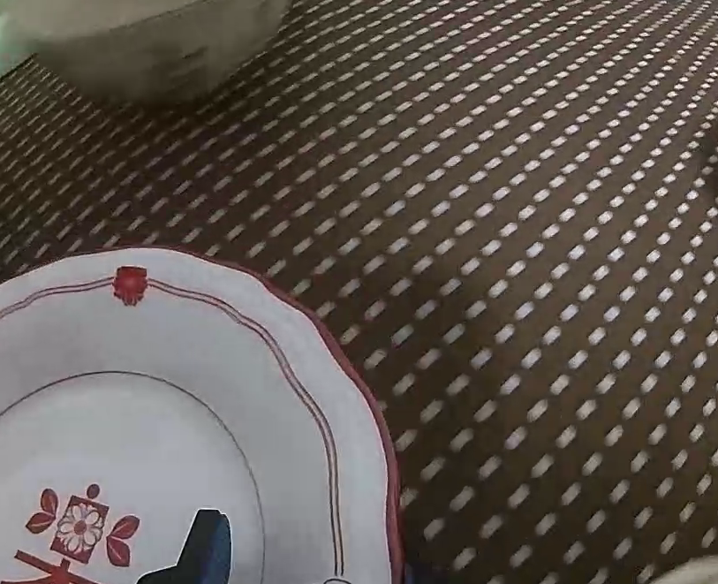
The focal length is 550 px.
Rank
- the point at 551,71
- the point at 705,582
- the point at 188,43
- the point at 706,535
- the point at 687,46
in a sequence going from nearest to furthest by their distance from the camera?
1. the point at 705,582
2. the point at 706,535
3. the point at 188,43
4. the point at 551,71
5. the point at 687,46

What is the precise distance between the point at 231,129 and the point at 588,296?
15.5 centimetres

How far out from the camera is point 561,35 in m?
0.262

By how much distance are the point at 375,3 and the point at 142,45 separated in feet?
0.524

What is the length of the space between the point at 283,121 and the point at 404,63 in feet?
0.224

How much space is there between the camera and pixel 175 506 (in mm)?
125

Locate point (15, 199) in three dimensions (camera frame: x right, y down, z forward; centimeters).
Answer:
(-15.2, -4.8, 20.9)

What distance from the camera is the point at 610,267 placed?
0.180m

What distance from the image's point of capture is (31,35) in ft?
0.530

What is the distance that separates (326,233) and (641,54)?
221 millimetres

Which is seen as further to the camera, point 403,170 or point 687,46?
point 687,46

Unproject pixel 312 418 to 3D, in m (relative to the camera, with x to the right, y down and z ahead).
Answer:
(-0.010, 0.028, 0.118)

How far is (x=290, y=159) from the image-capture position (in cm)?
20.8

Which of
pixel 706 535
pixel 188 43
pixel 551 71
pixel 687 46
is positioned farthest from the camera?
pixel 687 46

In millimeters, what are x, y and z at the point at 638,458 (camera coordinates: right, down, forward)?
(86, 46, 144)

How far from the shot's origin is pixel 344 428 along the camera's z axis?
11.3cm

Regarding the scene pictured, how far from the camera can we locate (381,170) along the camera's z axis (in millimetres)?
204

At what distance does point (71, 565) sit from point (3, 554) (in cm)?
2.4

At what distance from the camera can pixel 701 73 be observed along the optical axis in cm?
25.5

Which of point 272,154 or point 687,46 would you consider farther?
point 687,46

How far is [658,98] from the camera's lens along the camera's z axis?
0.237m

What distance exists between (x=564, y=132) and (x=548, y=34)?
0.087m

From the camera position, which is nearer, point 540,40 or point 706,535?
point 706,535
